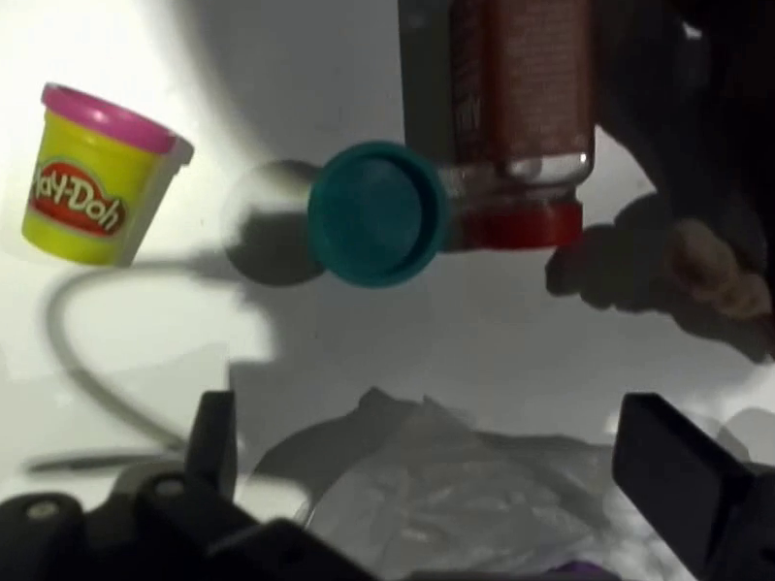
how wide the teal-lidded tub @ (377, 212) is?

about 49 millimetres

When you look at this picture and think about how far things are from the camera, which would you say is nearer, the pink-lidded yellow tub @ (89, 183) or the plastic bag @ (448, 489)?

the pink-lidded yellow tub

